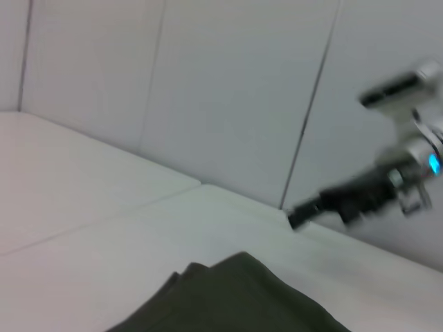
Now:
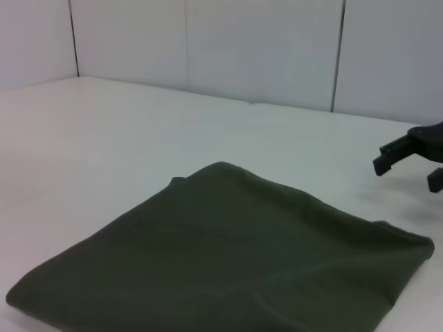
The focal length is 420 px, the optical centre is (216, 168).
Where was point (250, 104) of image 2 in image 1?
[201, 182]
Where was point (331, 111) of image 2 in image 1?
[280, 208]
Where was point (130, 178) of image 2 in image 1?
[65, 265]
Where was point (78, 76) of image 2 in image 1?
[18, 111]
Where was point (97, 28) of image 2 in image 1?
[52, 68]
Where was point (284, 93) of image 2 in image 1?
[236, 179]
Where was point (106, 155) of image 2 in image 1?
[39, 227]
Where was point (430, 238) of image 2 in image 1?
out of view
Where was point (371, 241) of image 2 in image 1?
out of view
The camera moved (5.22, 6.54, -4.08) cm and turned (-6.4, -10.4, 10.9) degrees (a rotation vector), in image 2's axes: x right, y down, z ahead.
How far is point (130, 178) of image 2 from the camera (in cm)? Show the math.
In image 1: (65, 265)
Lens distortion: small
Corrected for the turn = (65, 265) rotated by (6.4, 10.4, -10.9) degrees = (164, 232)
Disparity in y = 232 - 178 = 54 px
Pixels from centre = 232 - 168 = 64 px
Depth = (focal length * move down - pixels from centre * move ahead) / disparity = (420 * 6.54 - 64 * (-4.08)) / 54 = (2746.8 - (-261.12)) / 54 = 3007.92 / 54 = 55.7 cm
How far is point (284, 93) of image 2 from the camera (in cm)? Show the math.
In image 1: (236, 179)
Lens distortion: small
Corrected for the turn = (236, 179) rotated by (6.4, 10.4, -10.9) degrees = (311, 120)
Disparity in x = 311 - 284 = 27 px
Pixels from centre = 311 - 216 = 95 px
Depth = (focal length * move right - pixels from centre * move ahead) / disparity = (420 * 5.22 - 95 * (-4.08)) / 27 = (2192.4 - (-387.6)) / 27 = 2580 / 27 = 95.6 cm
